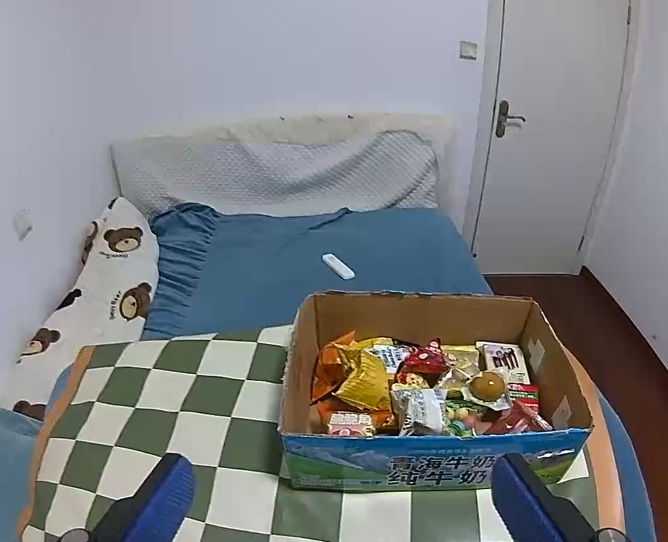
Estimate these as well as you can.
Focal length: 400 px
**Question:** How far off is point (460,209) from whoever took this picture? In m, please.
**Answer:** 1.79

**Question:** How far away from the viewer does point (644,189) sit? In m, please.
**Answer:** 1.49

**Question:** Quick one: depth of point (62,107)? In m, please.
**Answer:** 1.05

**Question:** In this picture, how far from the camera is point (40,151)? In m, please.
**Answer:** 0.96

